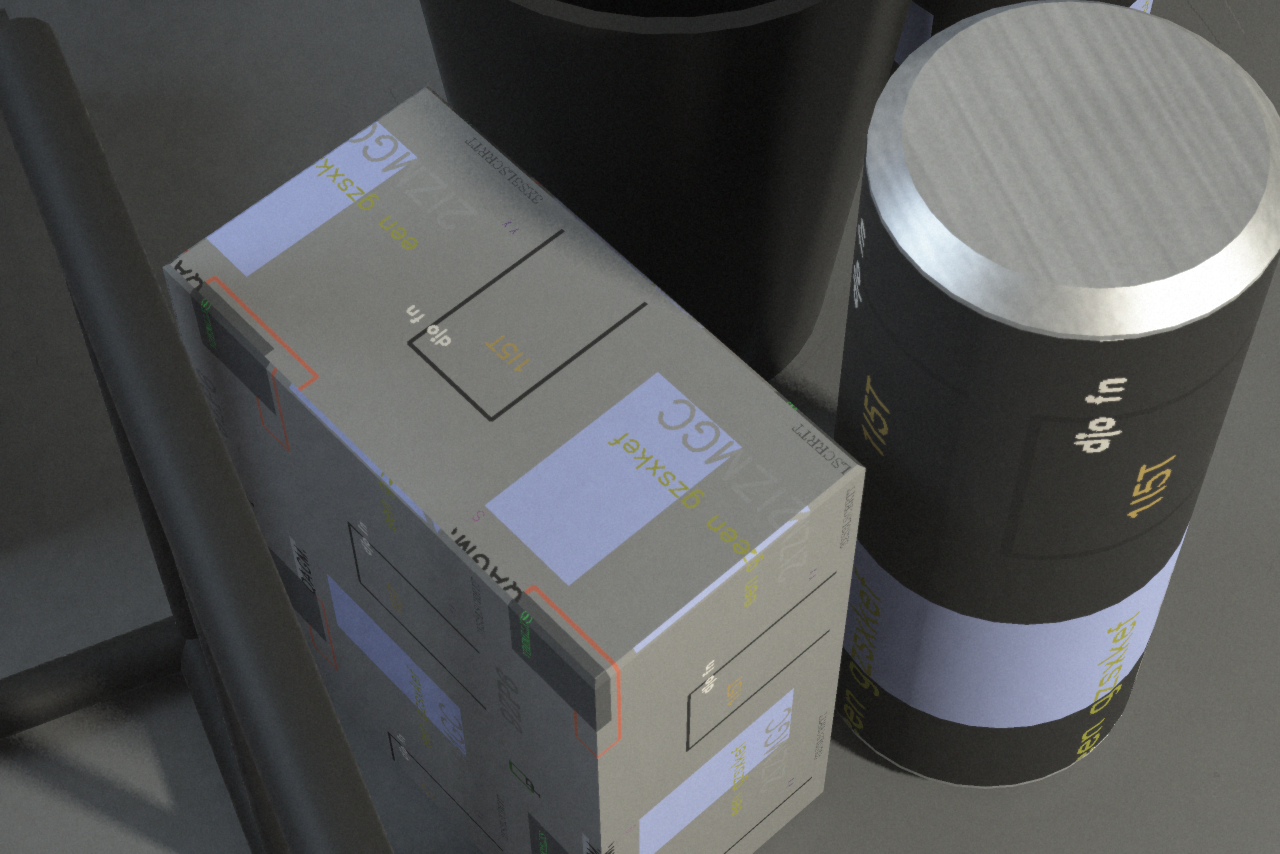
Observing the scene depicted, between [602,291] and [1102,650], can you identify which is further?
[1102,650]

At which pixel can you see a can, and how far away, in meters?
[1039,371], 0.316 meters

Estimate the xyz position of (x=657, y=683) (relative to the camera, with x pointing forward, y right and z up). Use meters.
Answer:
(0.332, 0.002, -0.033)

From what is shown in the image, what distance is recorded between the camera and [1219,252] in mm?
310

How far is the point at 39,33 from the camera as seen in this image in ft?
0.99

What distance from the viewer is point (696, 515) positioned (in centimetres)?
33.1

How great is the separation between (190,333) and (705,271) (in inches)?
3.57

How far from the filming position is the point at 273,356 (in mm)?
344

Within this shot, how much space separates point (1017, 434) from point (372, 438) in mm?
83

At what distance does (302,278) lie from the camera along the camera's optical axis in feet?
1.15

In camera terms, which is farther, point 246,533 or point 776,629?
point 776,629

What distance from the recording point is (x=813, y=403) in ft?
1.51

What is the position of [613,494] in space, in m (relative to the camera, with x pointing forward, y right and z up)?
(0.333, -0.003, -0.009)

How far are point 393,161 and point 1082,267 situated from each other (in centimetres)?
10.3

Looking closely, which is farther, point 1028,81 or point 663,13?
point 663,13

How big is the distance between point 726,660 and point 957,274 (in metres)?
0.07

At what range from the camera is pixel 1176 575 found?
1.444ft

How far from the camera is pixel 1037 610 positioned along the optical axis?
36.5 centimetres
